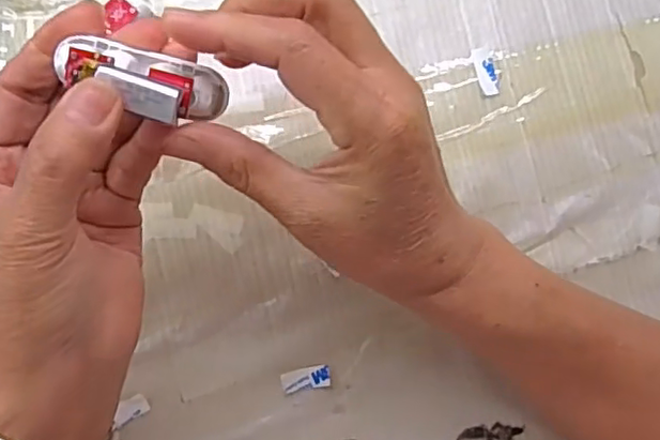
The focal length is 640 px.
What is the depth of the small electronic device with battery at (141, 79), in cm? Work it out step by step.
Endpoints: (53, 56), (228, 105)
True size ≈ 6.6 cm
Size in the image = √((228 − 53)² + (105 − 56)²) = 182 px
Distance from the camera = focal length × true size ÷ size in the image = 640 × 6.6 ÷ 182 = 23.2 cm
